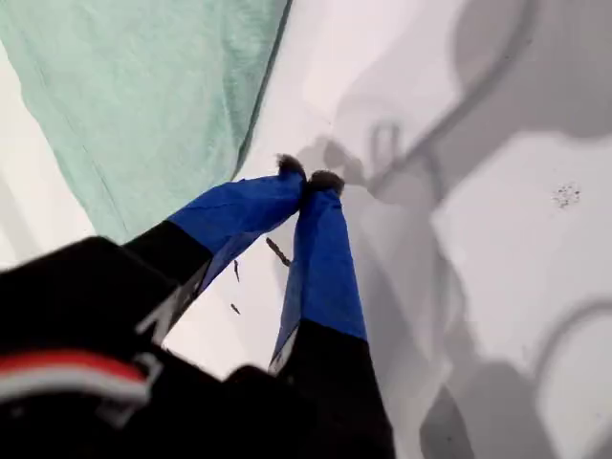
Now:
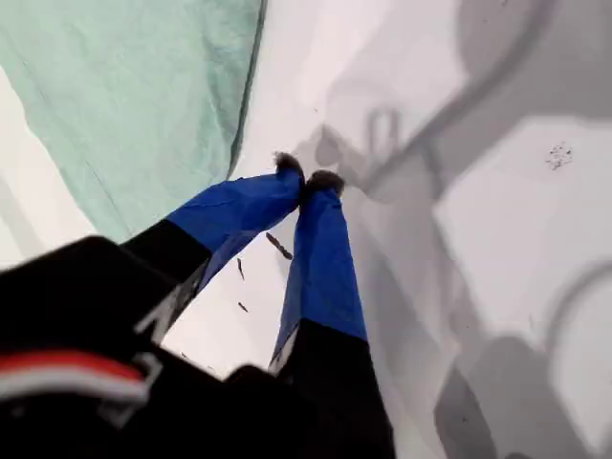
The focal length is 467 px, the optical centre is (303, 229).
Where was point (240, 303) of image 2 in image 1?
[233, 305]
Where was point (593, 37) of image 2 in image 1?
[610, 85]
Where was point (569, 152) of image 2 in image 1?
[577, 192]
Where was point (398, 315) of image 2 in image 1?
[393, 331]
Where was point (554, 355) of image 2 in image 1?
[542, 384]
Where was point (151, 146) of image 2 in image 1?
[155, 139]
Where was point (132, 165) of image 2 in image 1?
[132, 156]
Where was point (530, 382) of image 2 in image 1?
[516, 408]
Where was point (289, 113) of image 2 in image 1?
[301, 122]
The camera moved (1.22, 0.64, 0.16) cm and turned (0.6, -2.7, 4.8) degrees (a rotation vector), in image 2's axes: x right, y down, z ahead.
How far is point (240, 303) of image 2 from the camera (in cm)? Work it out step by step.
Same point in image 1: (233, 305)
Lens distortion: small
Corrected for the turn = (233, 305) rotated by (-0.6, 2.7, -4.8) degrees = (262, 314)
Shift in x = 262 − 240 = 22 px
Pixels from centre = 262 − 303 = -41 px
Depth = (focal length × move right − pixels from centre × move ahead) ÷ shift = (467 × 1.22 − (-41) × 0.16) ÷ 22 = (569.74 − (-6.56)) ÷ 22 = 576.3 ÷ 22 = 26.2 cm
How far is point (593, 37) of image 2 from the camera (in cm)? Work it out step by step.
Same point in image 1: (610, 85)
Lens distortion: small
Corrected for the turn = (610, 85) rotated by (-0.6, 2.7, -4.8) degrees = (628, 59)
Shift in x = 628 − 593 = 35 px
Pixels from centre = 628 − 303 = 325 px
Depth = (focal length × move right − pixels from centre × move ahead) ÷ shift = (467 × 1.22 − 325 × 0.16) ÷ 35 = (569.74 − 52) ÷ 35 = 517.74 ÷ 35 = 14.8 cm
